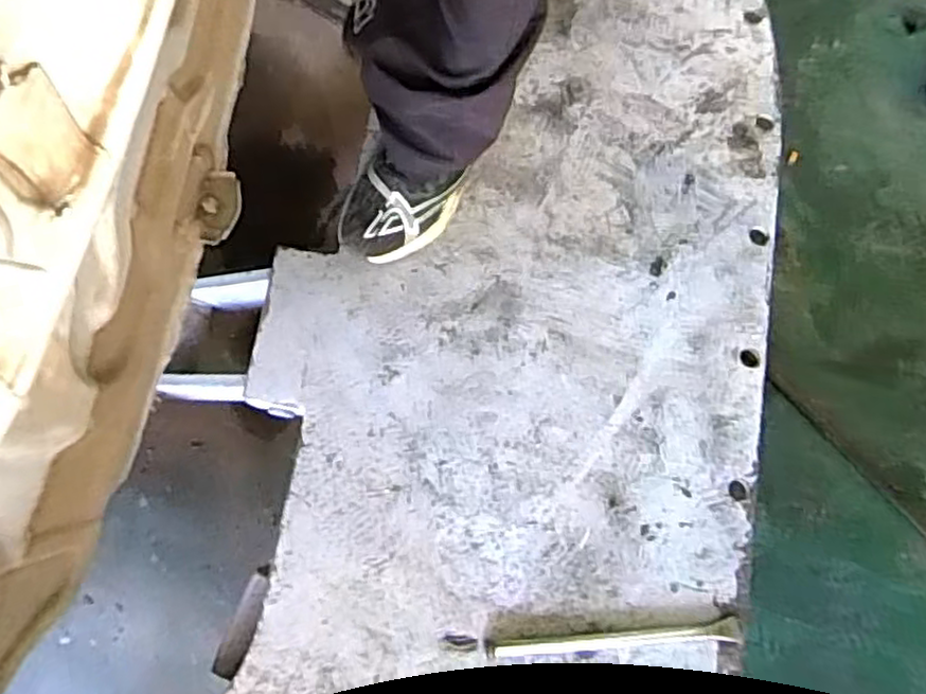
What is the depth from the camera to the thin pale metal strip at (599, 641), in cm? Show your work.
Edges: (488, 645), (741, 629)
Physical size across the view ≈ 25.8 cm
Size in pixels = sqrt((741 - 488)^2 + (645 - 629)^2) = 254 px
Focal length ≈ 730 px
Distance from the camera = focal length * physical size / size in pixels = 730 * 25.8 / 254 = 74.1 cm
